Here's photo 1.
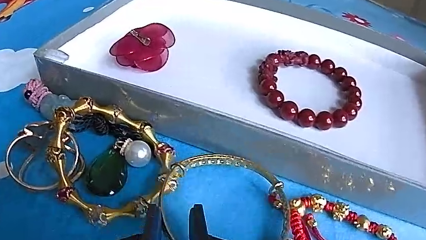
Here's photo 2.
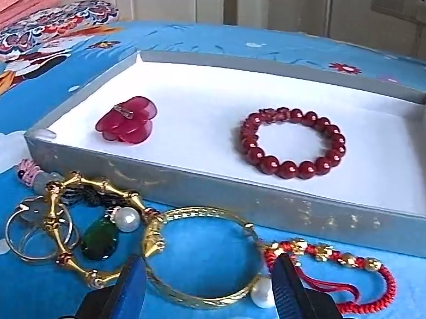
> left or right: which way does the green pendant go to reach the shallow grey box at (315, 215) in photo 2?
right
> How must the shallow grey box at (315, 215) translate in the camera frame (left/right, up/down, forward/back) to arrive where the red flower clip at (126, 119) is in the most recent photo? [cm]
left 11.1, up 6.0, forward 6.9
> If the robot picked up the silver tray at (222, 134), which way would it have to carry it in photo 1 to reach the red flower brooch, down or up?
up
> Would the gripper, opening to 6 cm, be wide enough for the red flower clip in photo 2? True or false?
true
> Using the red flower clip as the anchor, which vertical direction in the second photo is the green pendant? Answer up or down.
down
